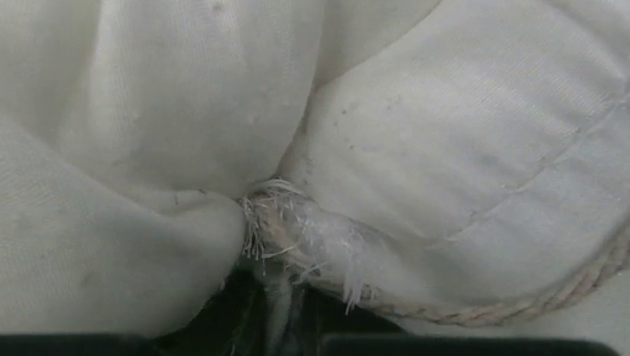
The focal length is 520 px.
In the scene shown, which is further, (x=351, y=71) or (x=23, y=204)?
(x=351, y=71)

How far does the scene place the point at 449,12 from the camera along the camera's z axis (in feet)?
0.325

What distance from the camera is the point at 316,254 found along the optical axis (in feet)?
0.326

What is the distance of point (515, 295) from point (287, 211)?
4.7 cm

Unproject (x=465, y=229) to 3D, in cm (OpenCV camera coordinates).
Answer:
(2.8, 1.0, 9.6)

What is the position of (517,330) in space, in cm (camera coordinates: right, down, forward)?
(3.9, 2.9, 9.9)

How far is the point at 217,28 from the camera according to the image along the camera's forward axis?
0.291 ft

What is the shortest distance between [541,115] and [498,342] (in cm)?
7.2

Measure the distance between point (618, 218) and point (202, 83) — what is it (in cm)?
8.1

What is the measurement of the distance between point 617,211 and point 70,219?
3.79 inches

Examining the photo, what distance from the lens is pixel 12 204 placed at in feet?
0.254

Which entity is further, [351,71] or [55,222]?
[351,71]

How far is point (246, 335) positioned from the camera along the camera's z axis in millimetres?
77

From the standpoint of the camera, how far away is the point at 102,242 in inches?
3.26

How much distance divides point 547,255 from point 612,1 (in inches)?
1.86

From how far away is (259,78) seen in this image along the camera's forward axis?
9.5cm

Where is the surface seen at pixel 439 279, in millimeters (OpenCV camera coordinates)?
(24, 20, 99)

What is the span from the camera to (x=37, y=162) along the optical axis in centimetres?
7.9

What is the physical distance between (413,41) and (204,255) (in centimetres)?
5.7

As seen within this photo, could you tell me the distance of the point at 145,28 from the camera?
85 mm
